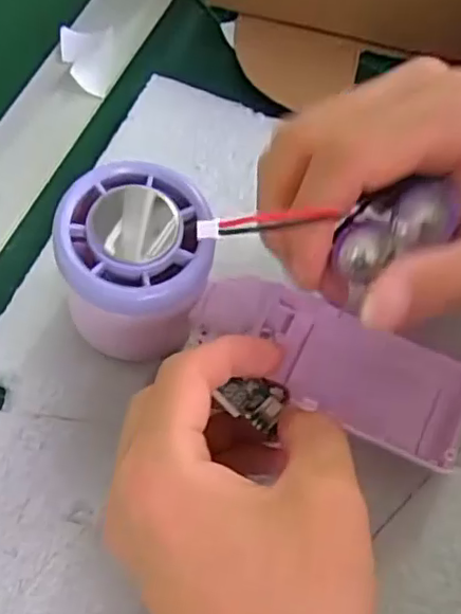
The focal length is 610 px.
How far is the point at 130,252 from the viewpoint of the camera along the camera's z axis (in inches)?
10.85

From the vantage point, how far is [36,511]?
213 millimetres

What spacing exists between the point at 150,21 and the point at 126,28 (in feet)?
0.046

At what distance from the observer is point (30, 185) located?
1.003 ft

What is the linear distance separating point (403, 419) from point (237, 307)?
7.5cm

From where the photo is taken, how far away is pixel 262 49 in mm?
361

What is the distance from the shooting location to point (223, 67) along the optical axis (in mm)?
347

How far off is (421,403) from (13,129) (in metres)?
0.237

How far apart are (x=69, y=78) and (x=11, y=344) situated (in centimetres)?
16.1

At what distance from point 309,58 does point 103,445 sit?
0.238 meters

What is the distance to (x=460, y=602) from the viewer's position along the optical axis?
8.18 inches

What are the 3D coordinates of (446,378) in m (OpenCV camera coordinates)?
(0.080, 0.029, 0.237)

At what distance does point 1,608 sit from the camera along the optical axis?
193 mm

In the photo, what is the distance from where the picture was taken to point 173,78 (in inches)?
13.00

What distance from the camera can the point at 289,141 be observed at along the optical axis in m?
0.202

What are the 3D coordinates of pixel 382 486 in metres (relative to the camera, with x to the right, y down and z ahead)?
(0.058, 0.070, 0.229)

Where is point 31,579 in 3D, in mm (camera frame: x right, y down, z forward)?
(-73, 99, 200)
